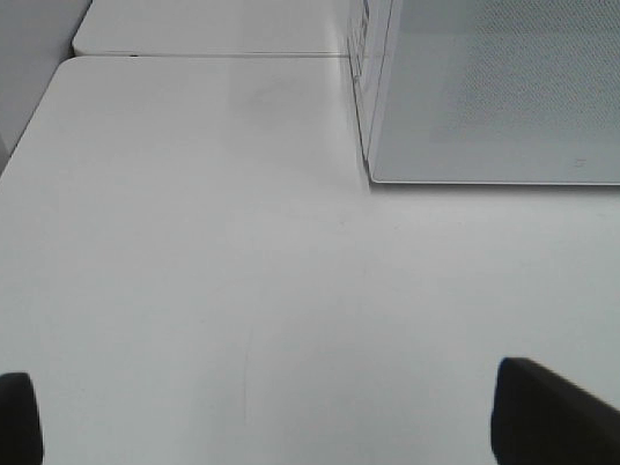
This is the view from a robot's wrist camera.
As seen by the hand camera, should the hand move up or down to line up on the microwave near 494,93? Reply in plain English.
In the gripper's camera frame, the direction toward the microwave near 494,93 is up.
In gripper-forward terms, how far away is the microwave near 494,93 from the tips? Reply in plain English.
The fingertips would draw level with the microwave near 494,93 after a forward move of 14.4 in.
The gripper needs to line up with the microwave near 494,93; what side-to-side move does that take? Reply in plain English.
Measured sideways from the fingers, the position of the microwave near 494,93 is 7.5 in to the right.
